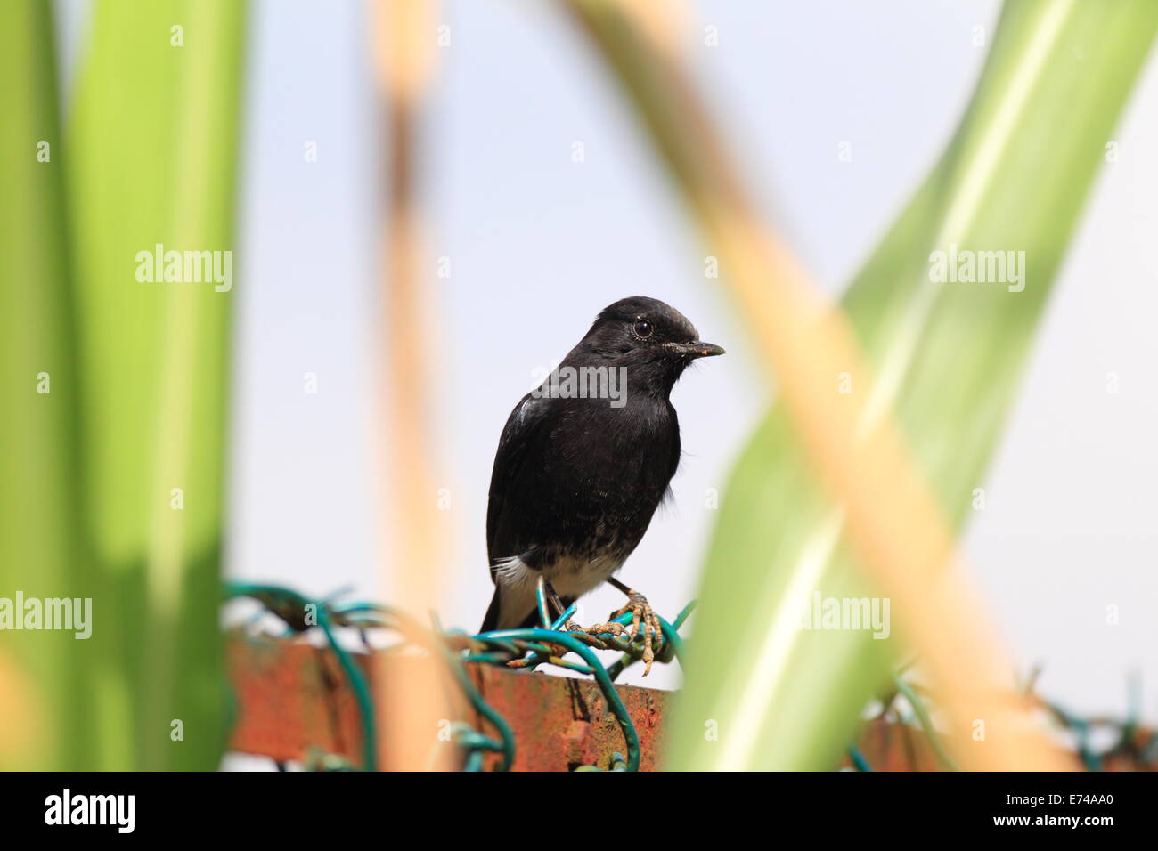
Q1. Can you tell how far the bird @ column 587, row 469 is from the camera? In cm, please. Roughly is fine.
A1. 49 centimetres

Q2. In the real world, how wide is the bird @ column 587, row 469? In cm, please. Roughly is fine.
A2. 5 centimetres

